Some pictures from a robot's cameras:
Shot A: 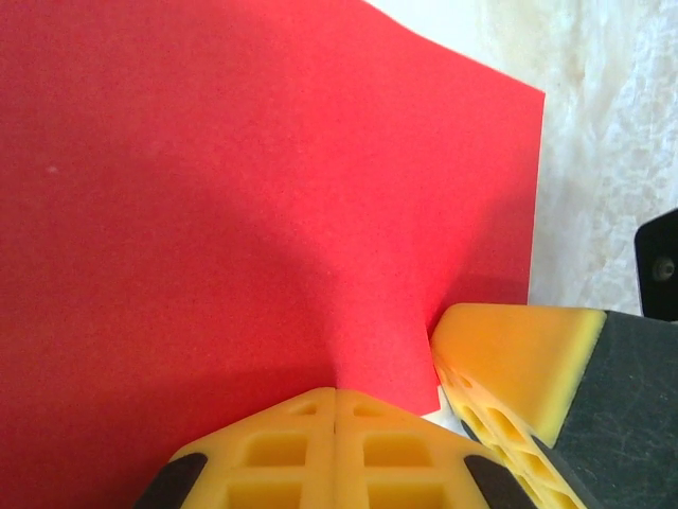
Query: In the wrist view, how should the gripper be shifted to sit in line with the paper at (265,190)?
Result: It needs 0.5 inches to the left and 2.0 inches up.
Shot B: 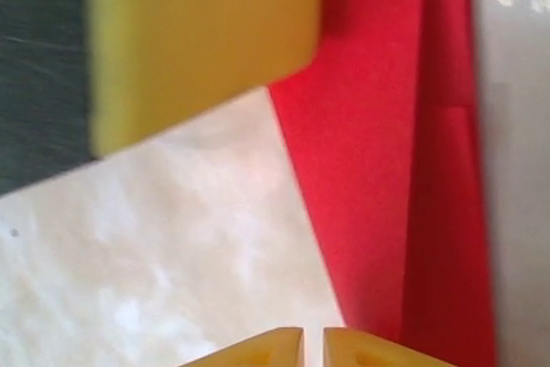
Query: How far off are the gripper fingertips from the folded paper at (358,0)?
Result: roughly 2.2 inches
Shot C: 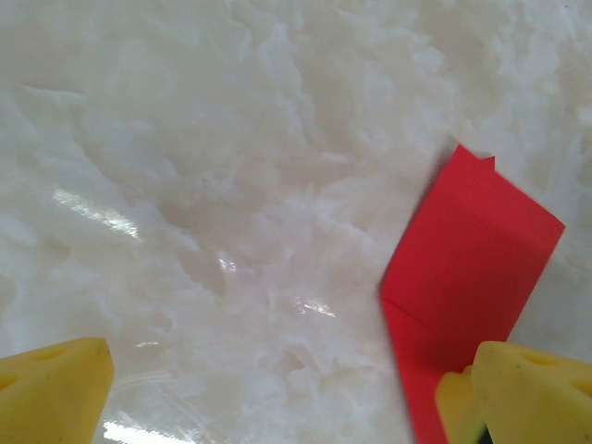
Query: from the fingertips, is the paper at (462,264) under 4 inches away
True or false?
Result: False.
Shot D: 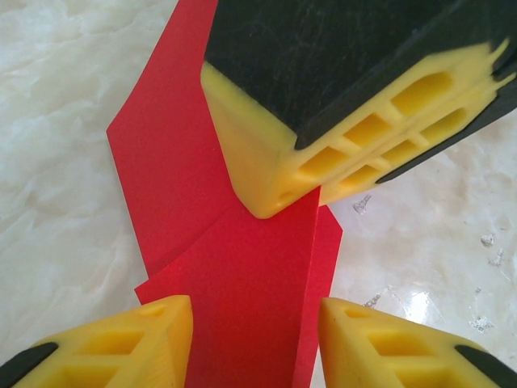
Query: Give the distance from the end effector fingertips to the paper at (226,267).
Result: Estimated at 0.7 inches.
